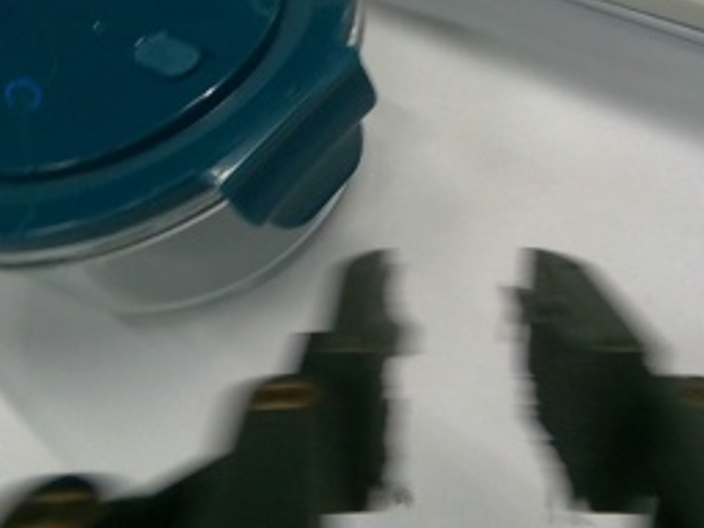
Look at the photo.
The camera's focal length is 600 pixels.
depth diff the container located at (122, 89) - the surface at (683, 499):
9.8 centimeters
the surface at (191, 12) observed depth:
16.9 centimeters
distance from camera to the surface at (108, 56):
16.7 centimeters
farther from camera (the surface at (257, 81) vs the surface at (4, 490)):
the surface at (4, 490)
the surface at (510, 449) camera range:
15.8 centimeters
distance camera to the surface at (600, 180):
19.6 centimeters
